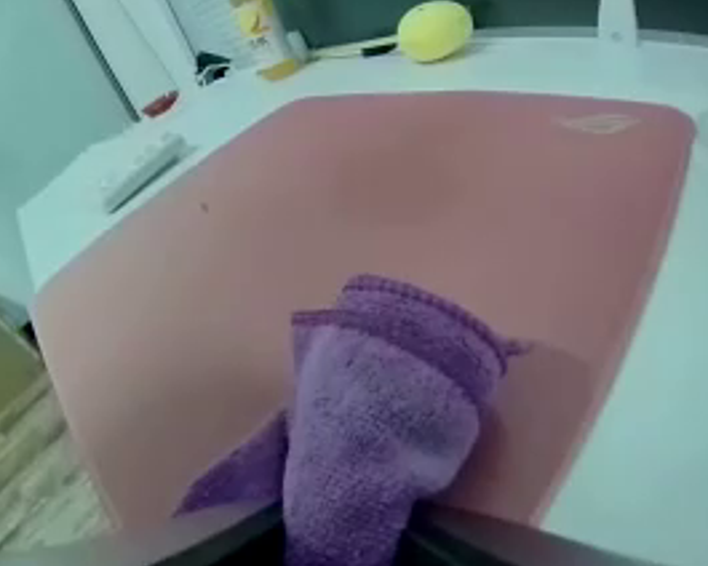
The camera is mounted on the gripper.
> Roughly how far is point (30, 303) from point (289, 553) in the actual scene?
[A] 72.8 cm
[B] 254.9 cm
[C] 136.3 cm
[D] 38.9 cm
[D] 38.9 cm
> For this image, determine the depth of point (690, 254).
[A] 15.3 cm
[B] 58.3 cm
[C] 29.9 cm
[A] 15.3 cm
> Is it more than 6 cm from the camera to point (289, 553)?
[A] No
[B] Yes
[B] Yes
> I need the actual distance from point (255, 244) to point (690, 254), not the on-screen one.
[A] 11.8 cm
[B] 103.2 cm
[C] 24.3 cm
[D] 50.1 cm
[C] 24.3 cm
